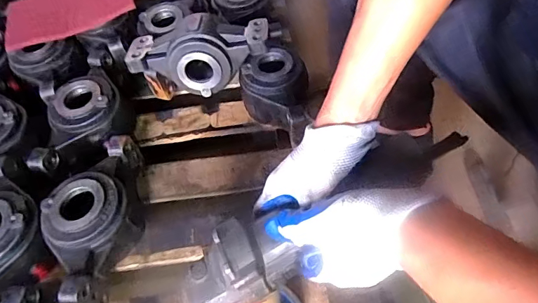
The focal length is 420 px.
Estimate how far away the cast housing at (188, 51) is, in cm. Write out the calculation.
Edges: (126, 53), (265, 50)
Physical size ≈ 23.1 cm
Apparent size = √((265 - 126)² + (53 - 50)²) = 139 px
Distance = focal length · physical size / apparent size = 420 · 23.1 / 139 = 69.8 cm
